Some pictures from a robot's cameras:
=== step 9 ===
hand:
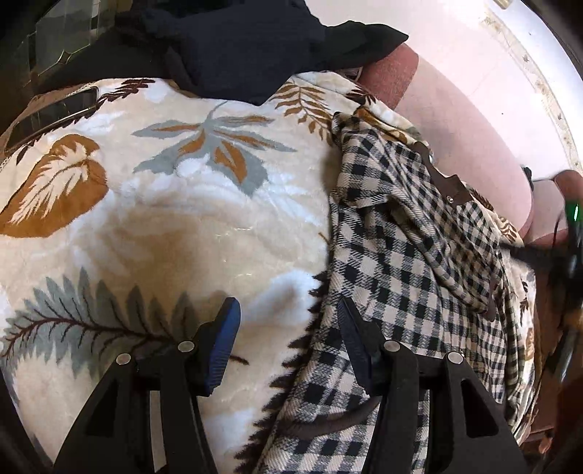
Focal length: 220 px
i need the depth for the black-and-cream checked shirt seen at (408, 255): ~8.2 inches
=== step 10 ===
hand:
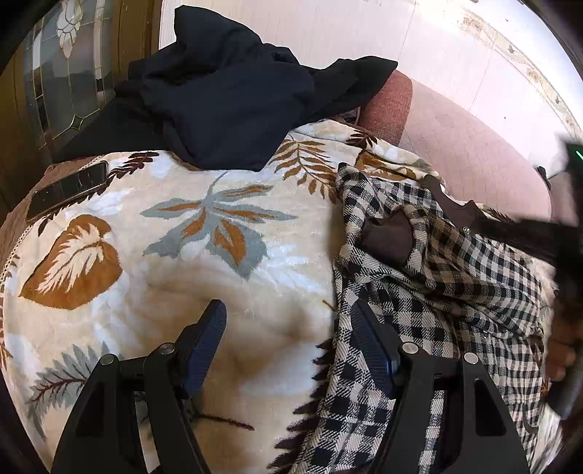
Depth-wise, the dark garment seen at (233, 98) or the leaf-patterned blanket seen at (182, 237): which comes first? The leaf-patterned blanket
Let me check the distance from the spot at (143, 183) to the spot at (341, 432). ~13.3 inches
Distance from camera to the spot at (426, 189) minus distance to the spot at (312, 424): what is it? ~8.0 inches
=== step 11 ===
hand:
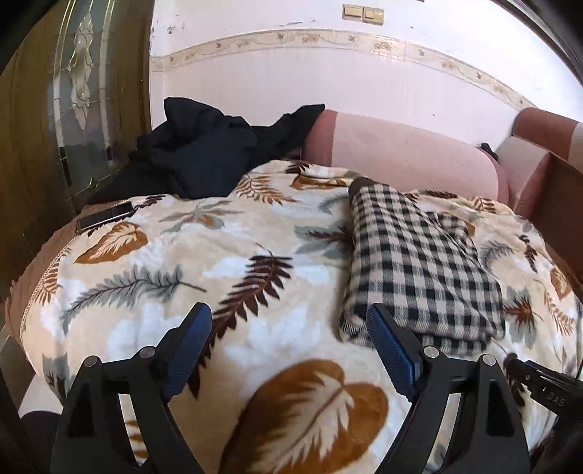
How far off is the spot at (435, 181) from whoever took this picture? ~22.9 inches
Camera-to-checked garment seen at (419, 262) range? ~9.2 inches
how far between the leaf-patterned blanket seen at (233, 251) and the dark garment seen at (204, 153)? ~11.7 inches
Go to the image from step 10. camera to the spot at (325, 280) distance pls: ~8.2 inches
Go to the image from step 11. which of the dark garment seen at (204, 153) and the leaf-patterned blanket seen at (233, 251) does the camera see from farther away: The dark garment
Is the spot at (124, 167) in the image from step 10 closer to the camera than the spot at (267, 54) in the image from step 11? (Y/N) Y
